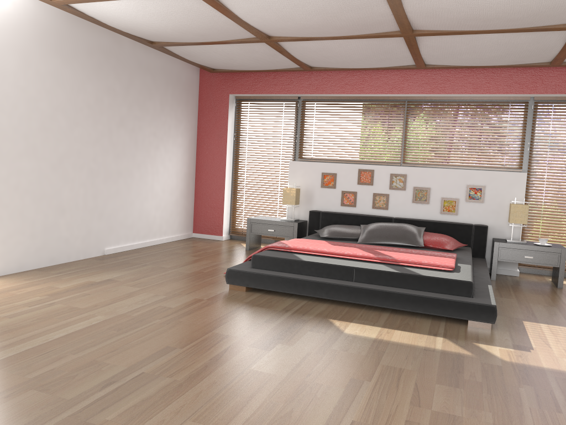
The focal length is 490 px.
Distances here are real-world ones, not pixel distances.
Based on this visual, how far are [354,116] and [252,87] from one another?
4.82ft

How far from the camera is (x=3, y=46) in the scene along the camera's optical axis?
4.16 metres

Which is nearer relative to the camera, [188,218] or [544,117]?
[544,117]

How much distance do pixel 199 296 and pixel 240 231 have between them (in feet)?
10.7

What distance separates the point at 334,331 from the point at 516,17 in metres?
2.74

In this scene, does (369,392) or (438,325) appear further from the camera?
(438,325)

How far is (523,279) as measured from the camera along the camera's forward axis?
555 centimetres

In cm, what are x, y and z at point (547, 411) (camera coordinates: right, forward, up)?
(125, 232, -94)

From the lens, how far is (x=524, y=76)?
5.65m

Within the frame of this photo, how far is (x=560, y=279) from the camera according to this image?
516 cm

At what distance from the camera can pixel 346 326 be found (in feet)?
11.3

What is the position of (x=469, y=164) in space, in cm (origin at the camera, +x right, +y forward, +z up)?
(233, 613, 61)

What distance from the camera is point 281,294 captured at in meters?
4.23

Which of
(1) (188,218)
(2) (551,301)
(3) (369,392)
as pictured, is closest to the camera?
(3) (369,392)

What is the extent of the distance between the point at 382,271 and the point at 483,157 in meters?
2.88

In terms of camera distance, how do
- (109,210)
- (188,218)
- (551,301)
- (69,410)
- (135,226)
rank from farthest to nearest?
1. (188,218)
2. (135,226)
3. (109,210)
4. (551,301)
5. (69,410)

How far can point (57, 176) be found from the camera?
4.82m

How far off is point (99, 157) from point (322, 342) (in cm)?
348

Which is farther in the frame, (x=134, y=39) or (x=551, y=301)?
(x=134, y=39)

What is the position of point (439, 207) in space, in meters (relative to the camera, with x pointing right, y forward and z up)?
(1.90, 5.97, 0.06)

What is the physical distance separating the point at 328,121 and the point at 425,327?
3.84m

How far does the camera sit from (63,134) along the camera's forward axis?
191 inches

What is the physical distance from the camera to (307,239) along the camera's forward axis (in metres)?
5.30
